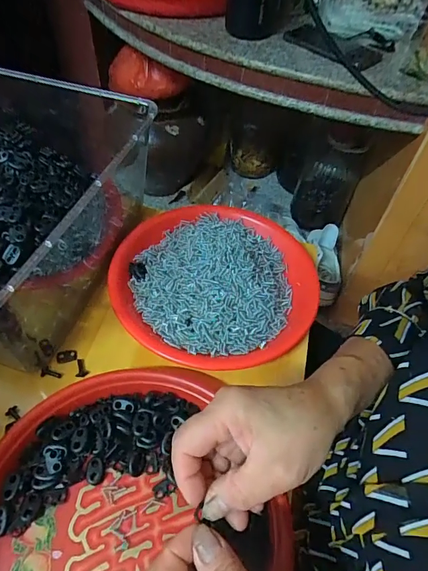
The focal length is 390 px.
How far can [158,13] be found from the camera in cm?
72.1

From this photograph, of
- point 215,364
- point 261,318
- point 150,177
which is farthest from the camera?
point 150,177

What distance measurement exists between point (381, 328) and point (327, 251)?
0.773 metres

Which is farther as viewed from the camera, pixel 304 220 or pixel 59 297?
pixel 304 220

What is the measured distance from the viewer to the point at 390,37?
0.765 m

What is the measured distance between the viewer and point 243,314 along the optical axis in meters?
0.404

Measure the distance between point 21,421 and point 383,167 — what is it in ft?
2.943

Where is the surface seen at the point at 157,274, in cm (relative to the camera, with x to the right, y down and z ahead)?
(-6.3, -1.2, 43.2)

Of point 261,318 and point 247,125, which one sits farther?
point 247,125

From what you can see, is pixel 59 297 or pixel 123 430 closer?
pixel 123 430

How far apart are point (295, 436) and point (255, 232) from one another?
0.316m

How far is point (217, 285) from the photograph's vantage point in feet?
1.353

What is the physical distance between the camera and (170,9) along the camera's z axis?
2.313ft

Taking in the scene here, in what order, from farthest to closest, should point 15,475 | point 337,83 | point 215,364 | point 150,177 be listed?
point 150,177 → point 337,83 → point 215,364 → point 15,475

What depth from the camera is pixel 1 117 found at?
0.511 meters

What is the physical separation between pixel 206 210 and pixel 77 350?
0.776 feet

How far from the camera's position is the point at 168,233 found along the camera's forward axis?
48.8 centimetres

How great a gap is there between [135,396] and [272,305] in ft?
0.562

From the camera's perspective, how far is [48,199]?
441mm

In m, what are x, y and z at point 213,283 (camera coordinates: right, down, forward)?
(0.000, -0.003, 0.413)

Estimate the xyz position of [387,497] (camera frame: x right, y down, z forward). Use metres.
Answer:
(0.097, 0.119, 0.217)

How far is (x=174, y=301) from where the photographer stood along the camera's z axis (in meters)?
0.410

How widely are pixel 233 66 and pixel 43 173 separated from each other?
1.314 ft
